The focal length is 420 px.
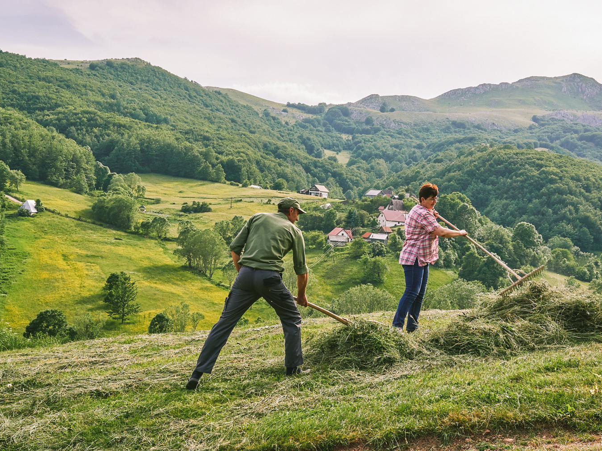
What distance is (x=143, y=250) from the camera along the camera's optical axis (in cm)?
6372

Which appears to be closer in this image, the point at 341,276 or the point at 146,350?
the point at 146,350

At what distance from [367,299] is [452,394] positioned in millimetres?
38642

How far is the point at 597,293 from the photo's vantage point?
765cm

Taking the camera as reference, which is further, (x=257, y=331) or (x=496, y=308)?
(x=257, y=331)

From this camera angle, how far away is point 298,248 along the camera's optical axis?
5.88 m

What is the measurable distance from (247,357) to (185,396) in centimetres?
186

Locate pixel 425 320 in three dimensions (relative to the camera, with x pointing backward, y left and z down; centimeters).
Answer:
(-924, -281, 214)

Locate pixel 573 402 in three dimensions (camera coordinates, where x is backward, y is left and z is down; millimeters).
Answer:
(-4063, -2789, 1809)

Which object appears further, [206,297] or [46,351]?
[206,297]

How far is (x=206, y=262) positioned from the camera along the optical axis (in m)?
59.8

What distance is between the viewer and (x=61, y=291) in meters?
48.5

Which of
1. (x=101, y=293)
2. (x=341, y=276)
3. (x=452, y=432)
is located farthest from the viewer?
(x=341, y=276)

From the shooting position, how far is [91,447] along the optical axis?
4.39m

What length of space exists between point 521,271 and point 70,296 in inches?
1919

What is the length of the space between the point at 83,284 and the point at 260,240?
51427 mm

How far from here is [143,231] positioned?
233ft

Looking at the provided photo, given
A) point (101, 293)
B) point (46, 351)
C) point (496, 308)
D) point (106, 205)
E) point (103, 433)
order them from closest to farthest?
point (103, 433) → point (496, 308) → point (46, 351) → point (101, 293) → point (106, 205)

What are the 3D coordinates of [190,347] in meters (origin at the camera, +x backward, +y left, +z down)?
(-8.58, 2.14, 2.40)

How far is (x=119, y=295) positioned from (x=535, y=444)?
4534 centimetres

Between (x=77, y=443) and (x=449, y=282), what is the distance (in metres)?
61.0

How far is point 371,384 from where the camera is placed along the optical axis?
5.46m

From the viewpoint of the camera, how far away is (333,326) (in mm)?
9322
